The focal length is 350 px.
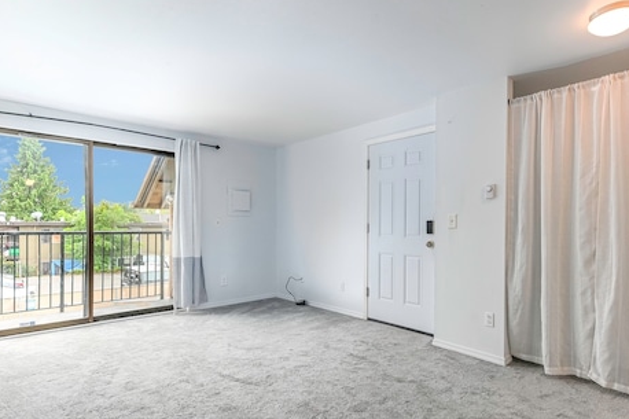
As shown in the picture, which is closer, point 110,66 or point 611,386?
point 611,386

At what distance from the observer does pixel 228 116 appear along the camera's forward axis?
4024 mm

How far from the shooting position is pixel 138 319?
432 centimetres

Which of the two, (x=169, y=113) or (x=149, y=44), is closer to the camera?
(x=149, y=44)

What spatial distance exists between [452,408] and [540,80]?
8.70 ft

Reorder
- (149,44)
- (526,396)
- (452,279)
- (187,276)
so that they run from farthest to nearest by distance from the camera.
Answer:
(187,276), (452,279), (149,44), (526,396)

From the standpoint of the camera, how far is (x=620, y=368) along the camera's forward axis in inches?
81.9

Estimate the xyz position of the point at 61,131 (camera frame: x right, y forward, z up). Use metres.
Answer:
(-2.67, 4.07, 0.82)

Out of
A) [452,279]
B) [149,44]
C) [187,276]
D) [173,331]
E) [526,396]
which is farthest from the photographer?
[187,276]

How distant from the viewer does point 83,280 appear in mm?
4324

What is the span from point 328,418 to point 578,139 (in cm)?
257

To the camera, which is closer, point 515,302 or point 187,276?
point 515,302

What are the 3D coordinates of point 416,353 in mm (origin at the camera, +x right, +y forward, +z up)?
(911, 2910, -1276)

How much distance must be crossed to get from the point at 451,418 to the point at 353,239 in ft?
8.59

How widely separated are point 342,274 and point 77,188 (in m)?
3.25

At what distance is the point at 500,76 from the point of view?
2.73m

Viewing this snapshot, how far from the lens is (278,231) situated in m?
5.58

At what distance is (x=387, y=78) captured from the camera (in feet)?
9.43

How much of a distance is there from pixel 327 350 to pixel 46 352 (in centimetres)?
250

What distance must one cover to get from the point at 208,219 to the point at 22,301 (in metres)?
2.34

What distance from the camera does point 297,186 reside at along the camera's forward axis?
5.23 metres

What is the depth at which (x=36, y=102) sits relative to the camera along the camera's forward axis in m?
3.80

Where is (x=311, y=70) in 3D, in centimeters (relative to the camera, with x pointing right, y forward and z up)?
(-1, 276, 106)
